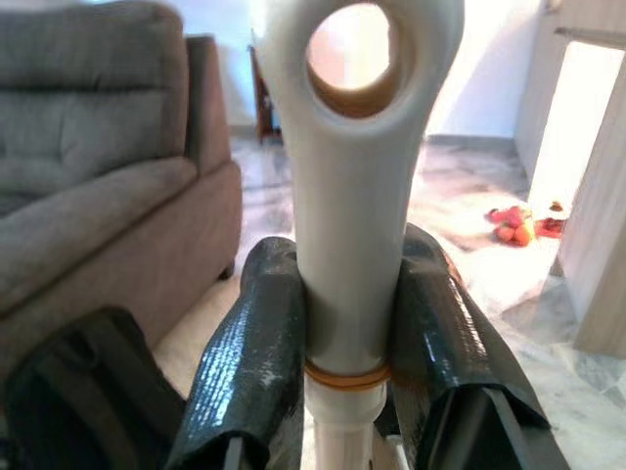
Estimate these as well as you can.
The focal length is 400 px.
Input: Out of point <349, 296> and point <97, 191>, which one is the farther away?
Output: point <97, 191>
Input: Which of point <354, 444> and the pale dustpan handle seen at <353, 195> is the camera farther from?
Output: point <354, 444>
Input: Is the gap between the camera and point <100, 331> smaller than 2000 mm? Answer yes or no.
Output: yes
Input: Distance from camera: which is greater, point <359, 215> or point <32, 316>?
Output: point <32, 316>
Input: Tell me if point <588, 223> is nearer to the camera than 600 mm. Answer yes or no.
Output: no
